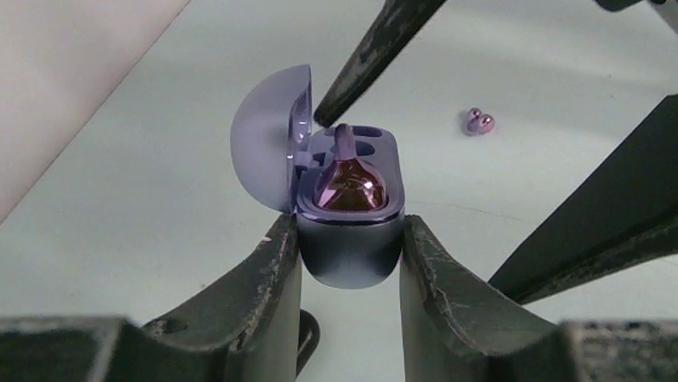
Input: Which is farther away in this picture, the shiny lavender earbud at x=479, y=124 or the lavender charging case?
A) the shiny lavender earbud
B) the lavender charging case
Output: A) the shiny lavender earbud
Input: Edge to edge, how wide is the lid, in centimetres?
Output: 1.9 cm
